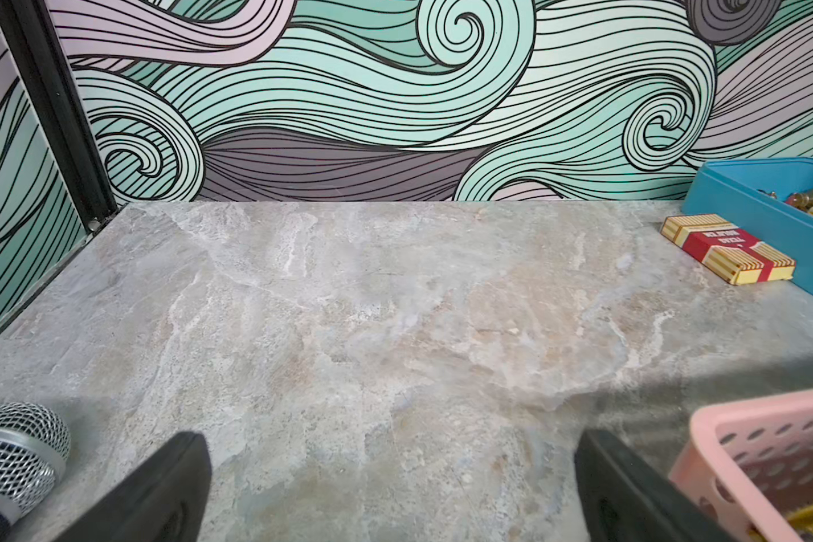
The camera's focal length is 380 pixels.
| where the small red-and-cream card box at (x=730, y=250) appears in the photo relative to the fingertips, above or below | above |
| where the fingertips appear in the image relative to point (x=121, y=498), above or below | above |
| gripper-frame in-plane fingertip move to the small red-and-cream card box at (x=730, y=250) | 341 mm right / 101 mm down |
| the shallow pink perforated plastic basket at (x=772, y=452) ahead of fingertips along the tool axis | 52 mm |
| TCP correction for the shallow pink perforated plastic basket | 176 mm right / 77 mm down |
